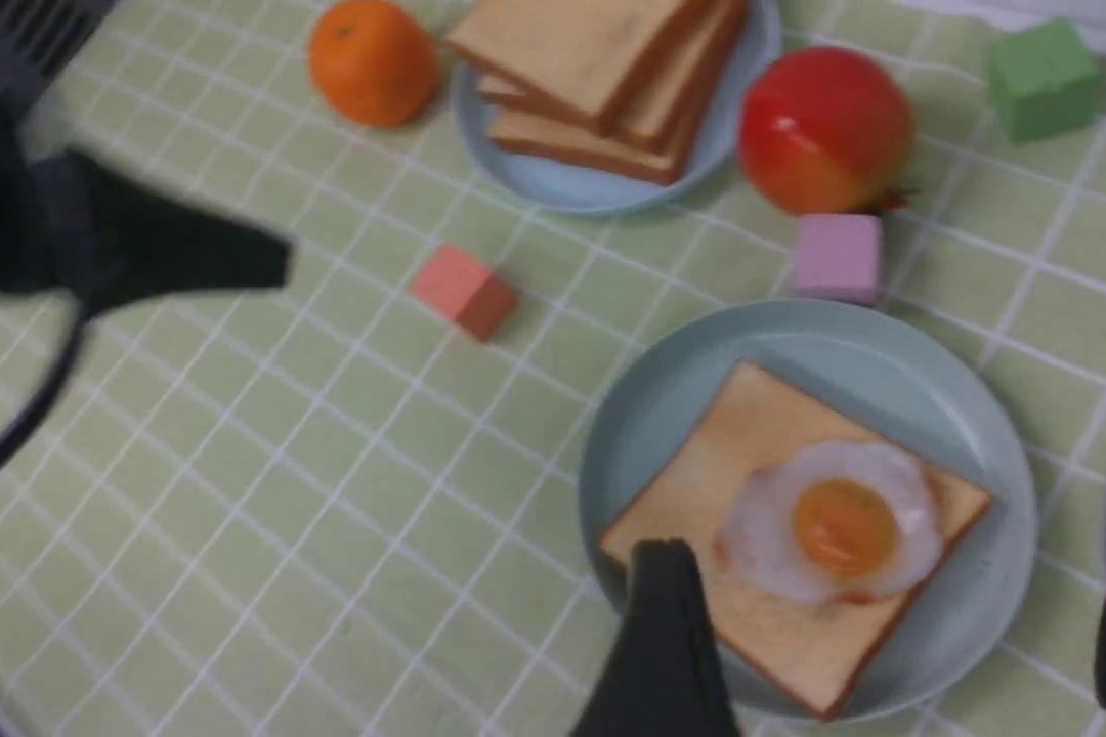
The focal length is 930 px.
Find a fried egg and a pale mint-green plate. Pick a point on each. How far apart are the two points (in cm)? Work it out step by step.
Fried egg: pixel (826, 538), depth ≈ 36.5 cm
Pale mint-green plate: pixel (854, 356), depth ≈ 42.3 cm
Offset across the image ≈ 8.0 cm
Depth offset = 42.3 − 36.5 = 5.8 cm
Straight-line distance = √(offset across the image² + depth offset²) = √(8.0² + 5.8²) = 9.9 cm
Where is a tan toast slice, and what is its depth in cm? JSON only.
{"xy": [809, 648], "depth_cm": 35.9}
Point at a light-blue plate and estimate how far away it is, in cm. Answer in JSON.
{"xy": [572, 190], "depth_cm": 51.6}
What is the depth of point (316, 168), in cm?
60.1
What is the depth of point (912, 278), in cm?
42.9
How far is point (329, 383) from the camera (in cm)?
53.3
